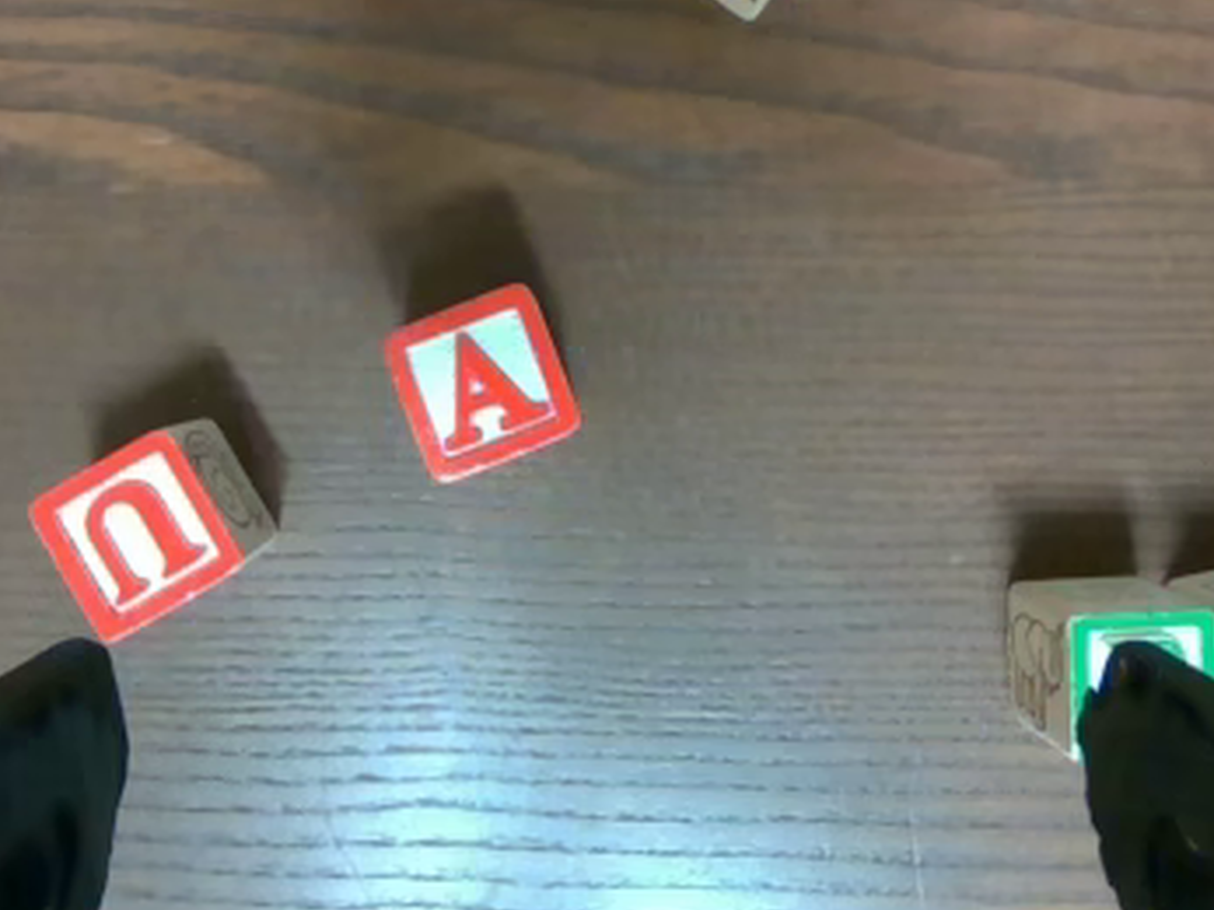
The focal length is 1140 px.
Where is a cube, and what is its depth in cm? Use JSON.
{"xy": [155, 519], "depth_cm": 21.1}
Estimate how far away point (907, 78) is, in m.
0.251
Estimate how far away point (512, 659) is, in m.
0.244
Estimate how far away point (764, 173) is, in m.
0.249
